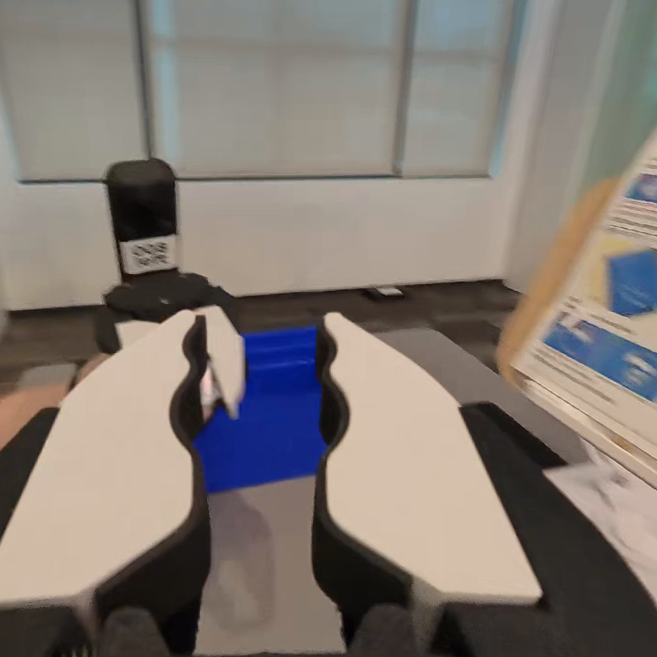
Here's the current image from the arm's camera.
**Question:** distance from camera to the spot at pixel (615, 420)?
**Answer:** The spot at pixel (615, 420) has a depth from the camera of 0.470 m.

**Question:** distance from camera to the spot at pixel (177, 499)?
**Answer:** The spot at pixel (177, 499) has a depth from the camera of 0.073 m.

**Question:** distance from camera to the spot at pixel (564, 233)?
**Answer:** The spot at pixel (564, 233) has a depth from the camera of 0.571 m.

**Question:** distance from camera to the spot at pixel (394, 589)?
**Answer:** The spot at pixel (394, 589) has a depth from the camera of 0.066 m.

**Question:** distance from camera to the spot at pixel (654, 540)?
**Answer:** The spot at pixel (654, 540) has a depth from the camera of 0.534 m.

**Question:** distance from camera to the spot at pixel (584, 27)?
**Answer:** The spot at pixel (584, 27) has a depth from the camera of 3.147 m.

